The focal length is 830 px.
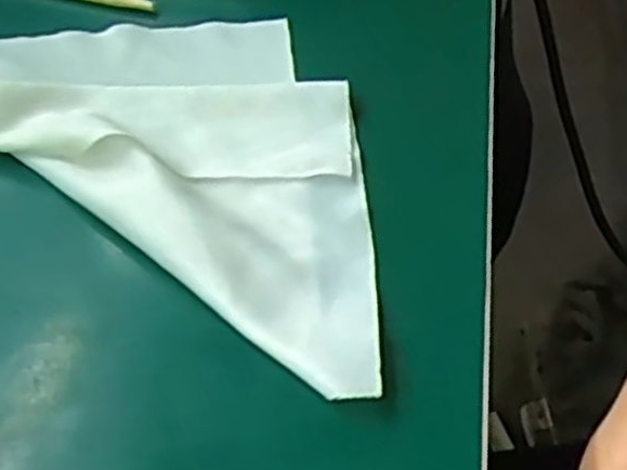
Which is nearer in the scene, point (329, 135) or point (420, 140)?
point (329, 135)

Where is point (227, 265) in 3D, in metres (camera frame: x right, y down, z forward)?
(-0.021, 0.008, 0.203)

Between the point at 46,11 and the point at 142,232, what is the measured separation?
0.16 m

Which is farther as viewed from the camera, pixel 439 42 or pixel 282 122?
pixel 439 42

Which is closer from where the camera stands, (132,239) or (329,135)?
(132,239)

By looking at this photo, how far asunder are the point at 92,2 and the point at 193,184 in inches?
5.09

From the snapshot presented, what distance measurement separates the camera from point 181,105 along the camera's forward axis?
25.7cm

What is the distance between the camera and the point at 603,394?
3.347 feet

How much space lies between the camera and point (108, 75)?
29.5 centimetres

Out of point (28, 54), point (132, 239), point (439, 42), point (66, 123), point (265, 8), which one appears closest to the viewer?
point (132, 239)

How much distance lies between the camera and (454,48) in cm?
48.4

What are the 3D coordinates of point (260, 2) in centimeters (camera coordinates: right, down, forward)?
(-2.2, -9.5, 34.1)

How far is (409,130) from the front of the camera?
50.6 centimetres

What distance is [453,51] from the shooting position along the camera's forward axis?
485 millimetres

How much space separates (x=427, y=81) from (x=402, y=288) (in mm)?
307

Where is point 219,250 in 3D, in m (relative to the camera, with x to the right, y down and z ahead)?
(-0.023, 0.004, 0.206)

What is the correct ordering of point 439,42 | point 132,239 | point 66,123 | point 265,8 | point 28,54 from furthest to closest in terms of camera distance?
point 439,42 → point 265,8 → point 28,54 → point 66,123 → point 132,239

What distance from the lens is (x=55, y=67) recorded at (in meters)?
0.29

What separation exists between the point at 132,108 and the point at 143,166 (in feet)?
0.12

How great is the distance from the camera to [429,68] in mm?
482

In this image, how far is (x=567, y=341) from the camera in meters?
1.07

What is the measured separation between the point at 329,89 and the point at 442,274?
0.274 feet

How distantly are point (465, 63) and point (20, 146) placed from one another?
12.51 inches
